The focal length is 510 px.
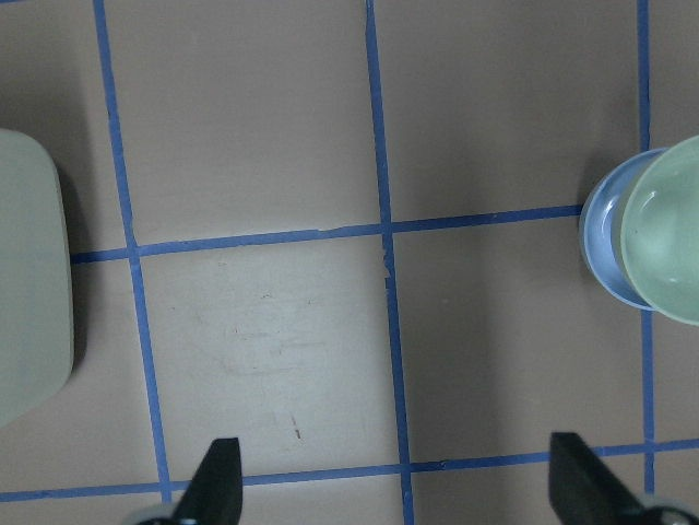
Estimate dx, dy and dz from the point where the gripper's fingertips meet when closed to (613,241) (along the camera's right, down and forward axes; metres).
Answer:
(0.196, -0.076, 0.244)

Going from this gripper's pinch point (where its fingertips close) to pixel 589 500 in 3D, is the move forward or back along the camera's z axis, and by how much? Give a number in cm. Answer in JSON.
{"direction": "back", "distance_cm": 4.0}

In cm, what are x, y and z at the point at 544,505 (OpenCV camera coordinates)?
(19.1, 24.0, 50.3)

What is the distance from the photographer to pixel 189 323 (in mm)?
485

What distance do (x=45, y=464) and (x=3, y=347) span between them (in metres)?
0.191

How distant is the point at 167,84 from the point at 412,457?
0.421 m

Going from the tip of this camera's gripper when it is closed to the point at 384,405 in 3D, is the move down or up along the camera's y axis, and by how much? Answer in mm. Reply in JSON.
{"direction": "down", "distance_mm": 79}

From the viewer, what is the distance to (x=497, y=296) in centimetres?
47.7

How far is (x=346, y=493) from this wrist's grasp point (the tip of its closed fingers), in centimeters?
38.5

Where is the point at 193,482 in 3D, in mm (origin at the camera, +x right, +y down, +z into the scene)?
(-38, 52, 120)

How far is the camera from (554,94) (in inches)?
17.83

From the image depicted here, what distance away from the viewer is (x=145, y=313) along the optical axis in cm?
48.5

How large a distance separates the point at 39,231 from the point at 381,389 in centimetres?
33.3

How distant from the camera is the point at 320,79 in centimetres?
45.5

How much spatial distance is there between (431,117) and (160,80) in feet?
0.812

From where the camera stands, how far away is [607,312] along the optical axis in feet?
1.569

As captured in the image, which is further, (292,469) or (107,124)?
(292,469)

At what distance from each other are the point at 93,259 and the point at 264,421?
0.225 m

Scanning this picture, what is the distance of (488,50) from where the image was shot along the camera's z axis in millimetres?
449

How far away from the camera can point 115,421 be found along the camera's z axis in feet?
1.639

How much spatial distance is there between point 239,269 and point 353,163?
0.145 m

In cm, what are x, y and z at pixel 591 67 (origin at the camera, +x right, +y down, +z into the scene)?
(21.2, -17.5, 44.9)

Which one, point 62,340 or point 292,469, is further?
point 292,469

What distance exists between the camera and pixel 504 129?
1.502 ft
